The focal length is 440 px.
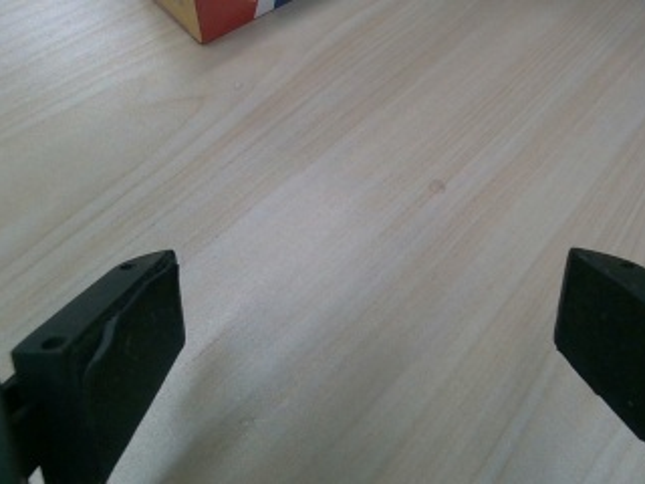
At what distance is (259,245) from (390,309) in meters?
0.047

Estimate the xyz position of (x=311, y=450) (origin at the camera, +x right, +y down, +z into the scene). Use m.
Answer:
(-0.003, 0.057, 0.118)

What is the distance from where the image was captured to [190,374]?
0.123 metres

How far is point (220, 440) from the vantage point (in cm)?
11.7

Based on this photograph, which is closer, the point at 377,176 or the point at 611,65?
the point at 377,176

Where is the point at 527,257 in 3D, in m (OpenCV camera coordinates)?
(0.072, 0.005, 0.152)

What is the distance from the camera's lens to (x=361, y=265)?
0.143m

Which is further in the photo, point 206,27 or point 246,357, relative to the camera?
point 206,27

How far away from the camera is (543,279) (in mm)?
149

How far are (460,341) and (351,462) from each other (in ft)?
0.161

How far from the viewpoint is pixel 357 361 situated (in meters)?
0.130

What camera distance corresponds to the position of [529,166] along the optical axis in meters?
0.169

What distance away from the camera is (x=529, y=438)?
12.7 cm

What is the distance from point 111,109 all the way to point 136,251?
56 mm

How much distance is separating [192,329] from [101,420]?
0.205 ft

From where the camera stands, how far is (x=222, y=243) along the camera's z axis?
5.52 inches

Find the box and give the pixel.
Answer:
[216, 17]

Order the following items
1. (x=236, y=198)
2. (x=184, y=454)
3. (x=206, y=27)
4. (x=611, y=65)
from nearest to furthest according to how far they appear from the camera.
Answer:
(x=184, y=454), (x=236, y=198), (x=206, y=27), (x=611, y=65)
